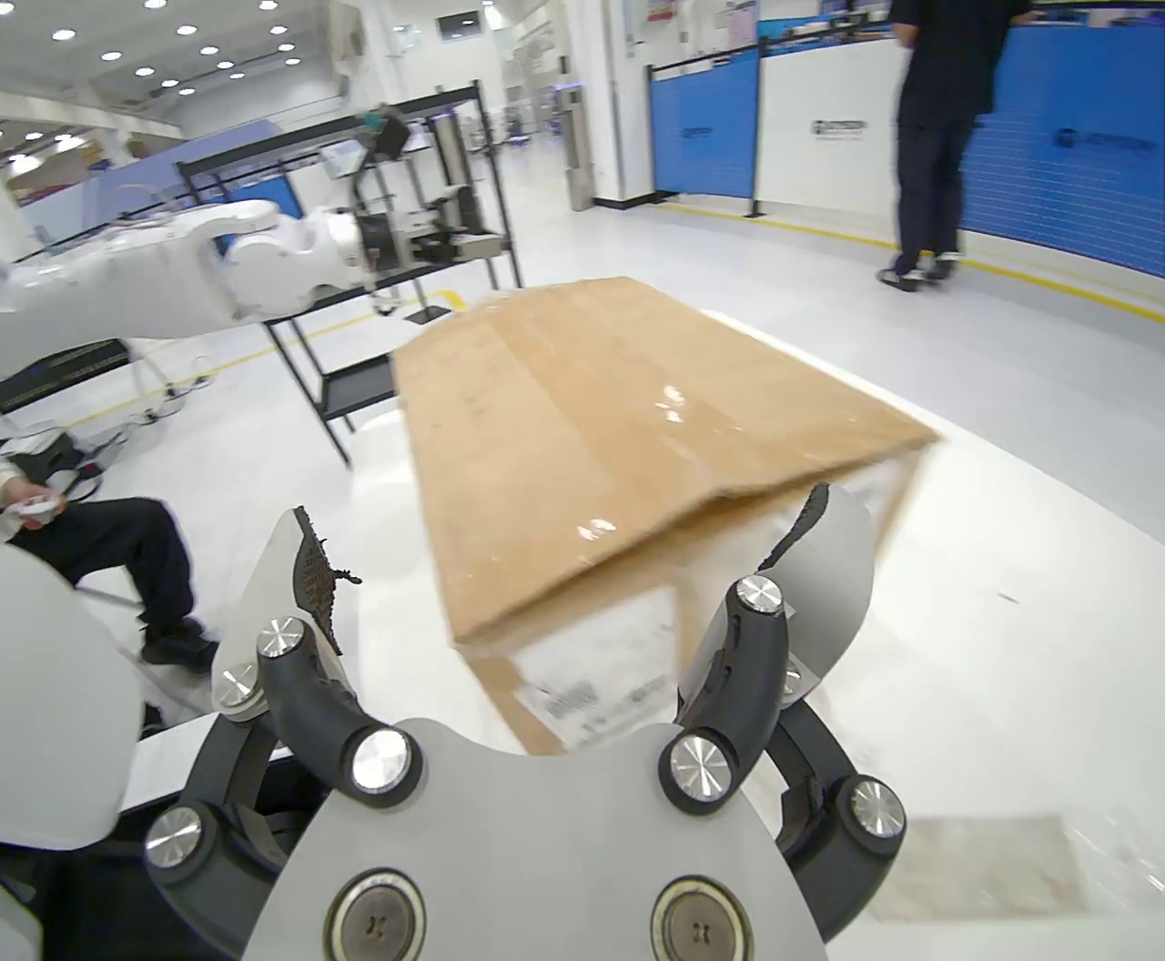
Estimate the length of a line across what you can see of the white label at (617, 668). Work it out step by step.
Actual span ≈ 8.6 cm
Edge pixels: (517, 698), (676, 651)
Span in the image = √((676 − 517)² + (698 − 651)²) = 166 px
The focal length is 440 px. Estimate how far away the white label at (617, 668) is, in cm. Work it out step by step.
Distance from the camera = focal length × actual span ÷ span in the image = 440 × 8.6 ÷ 166 = 22.8 cm
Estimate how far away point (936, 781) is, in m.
0.217
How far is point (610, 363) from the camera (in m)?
0.281
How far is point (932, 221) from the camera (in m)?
1.768
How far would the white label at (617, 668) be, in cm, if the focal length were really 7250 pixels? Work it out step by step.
Distance from the camera = focal length × actual span ÷ span in the image = 7250 × 8.6 ÷ 166 = 375.6 cm
